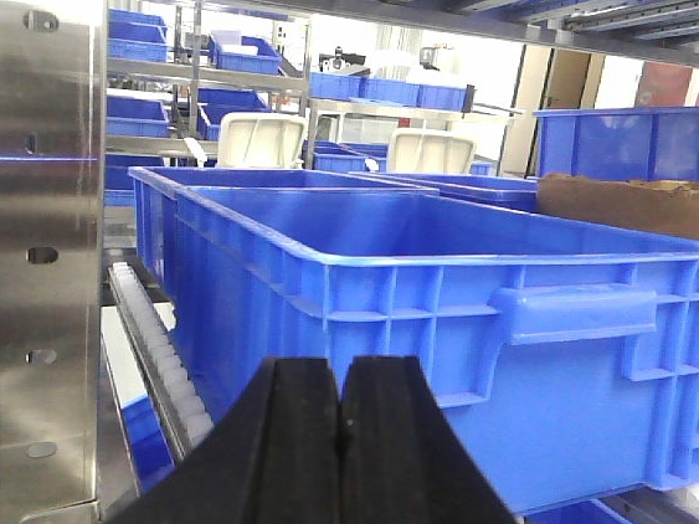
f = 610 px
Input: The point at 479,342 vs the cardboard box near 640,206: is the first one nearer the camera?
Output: Yes
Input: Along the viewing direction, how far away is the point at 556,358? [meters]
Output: The distance between the lens and the point at 556,358 is 0.386 m.
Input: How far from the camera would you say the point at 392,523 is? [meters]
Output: Relative to the camera, the point at 392,523 sits at a depth of 0.074 m.
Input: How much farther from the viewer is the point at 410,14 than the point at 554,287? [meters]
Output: Depth-wise, the point at 410,14 exceeds the point at 554,287 by 0.590 m.
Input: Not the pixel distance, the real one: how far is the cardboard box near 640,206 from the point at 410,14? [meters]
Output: The actual distance between the cardboard box near 640,206 and the point at 410,14 is close to 0.472 m.
